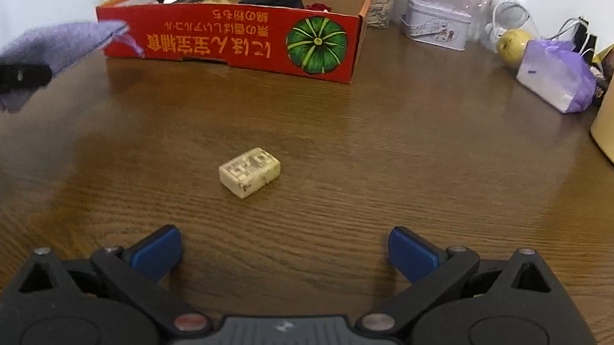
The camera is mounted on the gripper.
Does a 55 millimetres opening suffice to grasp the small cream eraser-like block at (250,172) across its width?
Yep.
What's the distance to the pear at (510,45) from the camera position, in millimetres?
About 385 millimetres.
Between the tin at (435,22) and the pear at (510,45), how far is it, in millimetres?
128 millimetres or so.
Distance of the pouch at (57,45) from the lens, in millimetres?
I'd say 194 millimetres.
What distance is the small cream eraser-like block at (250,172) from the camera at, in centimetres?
18.4 centimetres, roughly.
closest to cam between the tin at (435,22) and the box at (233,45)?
The box, I think.
